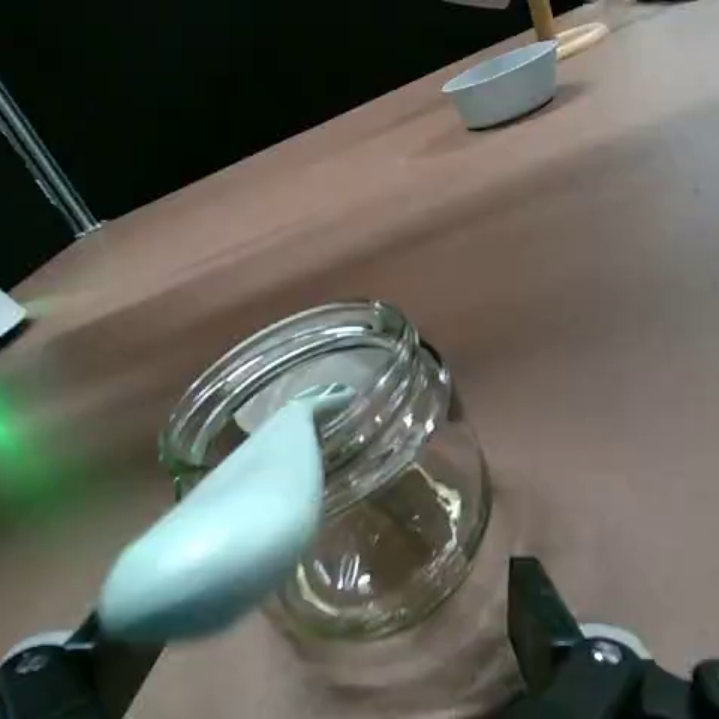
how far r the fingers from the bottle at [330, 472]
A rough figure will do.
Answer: My estimate: 4 cm.
